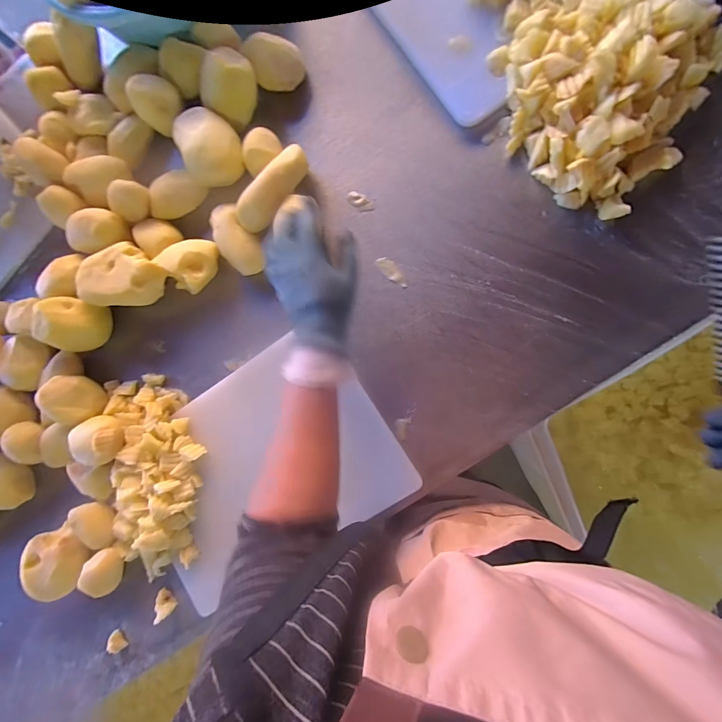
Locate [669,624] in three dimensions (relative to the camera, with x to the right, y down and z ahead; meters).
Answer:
(0.167, 0.143, 0.187)

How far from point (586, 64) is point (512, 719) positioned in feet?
1.784

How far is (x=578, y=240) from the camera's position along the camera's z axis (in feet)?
1.337

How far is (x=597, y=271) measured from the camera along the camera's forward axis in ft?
1.325

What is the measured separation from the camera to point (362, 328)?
17.16 inches

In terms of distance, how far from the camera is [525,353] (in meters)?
0.416

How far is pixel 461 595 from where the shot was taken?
0.195 metres

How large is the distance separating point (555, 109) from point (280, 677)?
1.772ft

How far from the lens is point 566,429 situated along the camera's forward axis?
29.35 inches

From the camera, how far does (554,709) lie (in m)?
0.142

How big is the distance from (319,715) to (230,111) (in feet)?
1.957

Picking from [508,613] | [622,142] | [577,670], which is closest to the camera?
[577,670]

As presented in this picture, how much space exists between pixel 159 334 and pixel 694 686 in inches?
23.21

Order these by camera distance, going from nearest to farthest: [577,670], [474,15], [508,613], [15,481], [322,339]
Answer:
[577,670] → [508,613] → [322,339] → [474,15] → [15,481]

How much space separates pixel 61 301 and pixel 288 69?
0.424 meters

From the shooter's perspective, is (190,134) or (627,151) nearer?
(627,151)

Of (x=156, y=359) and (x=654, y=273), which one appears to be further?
(x=156, y=359)

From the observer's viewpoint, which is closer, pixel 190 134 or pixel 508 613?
pixel 508 613

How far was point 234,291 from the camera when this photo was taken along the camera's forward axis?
47.6 centimetres

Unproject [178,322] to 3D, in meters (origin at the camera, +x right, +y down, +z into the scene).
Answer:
(-0.260, -0.056, 0.493)

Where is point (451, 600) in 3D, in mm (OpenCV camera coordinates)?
(50, 132, 191)

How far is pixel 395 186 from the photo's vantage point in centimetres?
45.0

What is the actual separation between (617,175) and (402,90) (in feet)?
0.934
